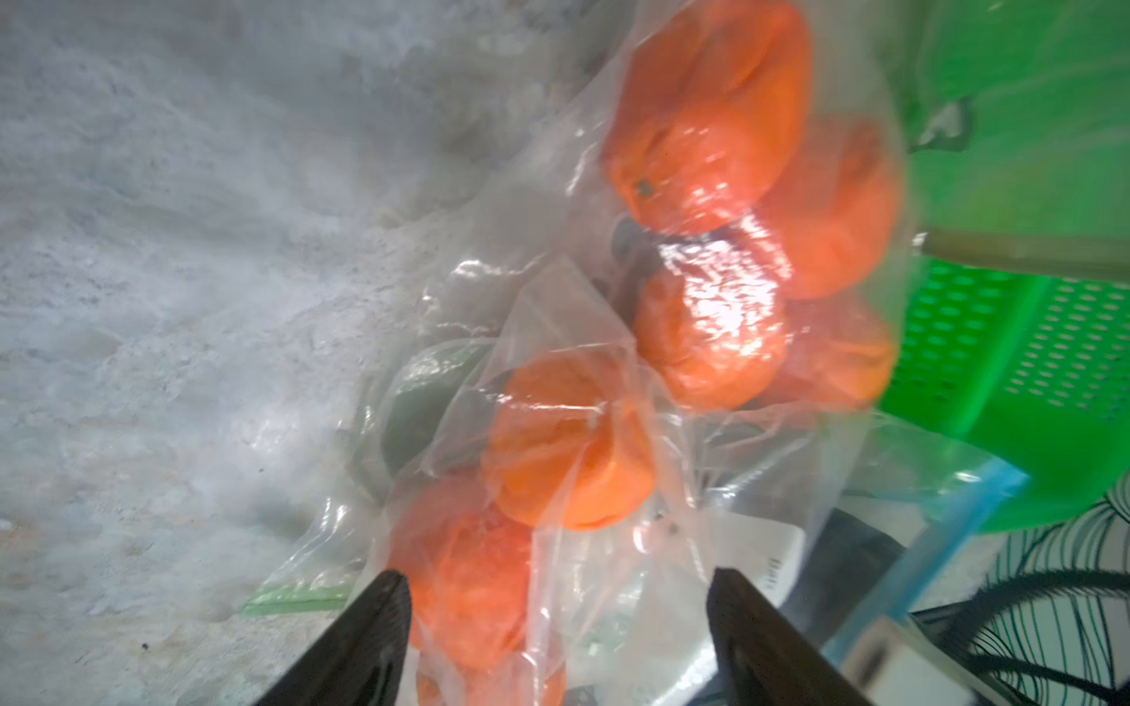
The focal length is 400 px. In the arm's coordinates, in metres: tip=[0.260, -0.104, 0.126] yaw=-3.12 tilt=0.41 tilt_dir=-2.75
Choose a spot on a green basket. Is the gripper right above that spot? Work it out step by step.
Green basket: at (994, 332)
Spot straight below the gripper: (472, 397)
Offset right in the image ≈ 0.208 m
Offset up in the image ≈ 0.034 m
Image right, in the arm's axes = (cos(yaw), sin(yaw)) = (cos(-3.12), sin(-3.12)) = (-1.000, -0.022)
Image up, in the arm's axes = (-sin(yaw), cos(yaw)) = (0.022, -1.000)
Move = offset right · image right + offset up · image up = 0.208 · (-1.000, -0.022) + 0.034 · (0.022, -1.000) = (-0.207, -0.039) m
Goal = tip + move = (0.260, -0.104) + (-0.207, -0.039) = (0.053, -0.143) m
Length of the move = √((-0.207)² + (-0.039)²) = 0.211 m
Lined up (within 0.02 m)? 0.211 ≥ 0.02, so no
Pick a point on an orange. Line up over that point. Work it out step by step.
Orange: at (708, 126)
Spot straight below the gripper: (472, 397)
Offset right in the image ≈ 0.072 m
Offset up in the image ≈ 0.104 m
Image right, in the arm's axes = (cos(yaw), sin(yaw)) = (cos(-3.12), sin(-3.12)) = (-1.000, -0.022)
Image up, in the arm's axes = (-sin(yaw), cos(yaw)) = (0.022, -1.000)
Move = offset right · image right + offset up · image up = 0.072 · (-1.000, -0.022) + 0.104 · (0.022, -1.000) = (-0.070, -0.106) m
Goal = tip + move = (0.260, -0.104) + (-0.070, -0.106) = (0.190, -0.210) m
Length of the move = √((-0.070)² + (-0.106)²) = 0.127 m
Lined up before the move (within 0.02 m)? 0.127 ≥ 0.02, so no
